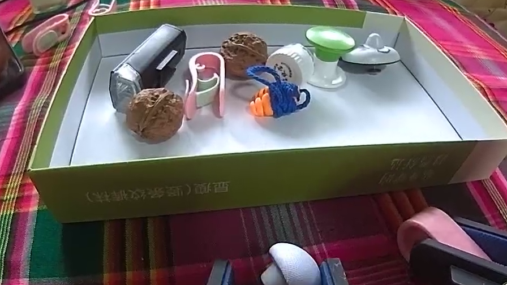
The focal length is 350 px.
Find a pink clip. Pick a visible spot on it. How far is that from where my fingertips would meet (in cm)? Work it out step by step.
Where the fingertips would meet: pixel (275, 271), depth ≈ 13.1 cm
Pink clip: pixel (205, 86), depth ≈ 19.3 cm
Ahead = object depth - fingertip depth = 19.3 - 13.1 = 6.2 cm
Right of the fingertips ≈ -4.0 cm
Down from the fingertips ≈ -8.9 cm
Straight-line distance = sqrt(ahead^2 + right^2 + down^2) = sqrt(6.2^2 + (-4.0)^2 + (-8.9)^2) = 11.6 cm
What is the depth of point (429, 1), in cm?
42.6
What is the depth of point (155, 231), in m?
0.144
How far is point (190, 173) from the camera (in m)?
0.129
